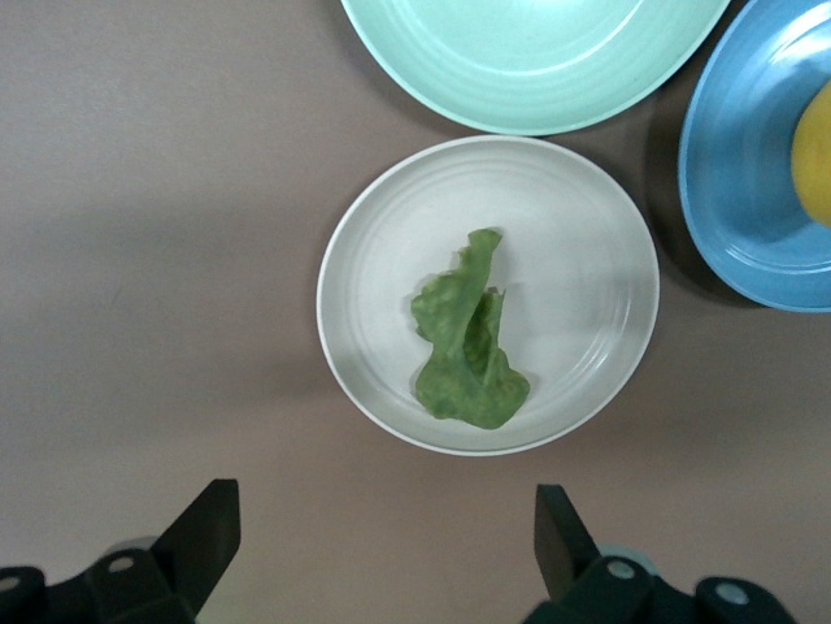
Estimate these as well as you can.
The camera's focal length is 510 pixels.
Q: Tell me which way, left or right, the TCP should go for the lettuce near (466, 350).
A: Right
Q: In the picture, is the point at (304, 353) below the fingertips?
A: No
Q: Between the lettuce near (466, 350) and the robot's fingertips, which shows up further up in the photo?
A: The lettuce near (466, 350)
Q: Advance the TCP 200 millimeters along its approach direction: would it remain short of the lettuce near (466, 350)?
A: No
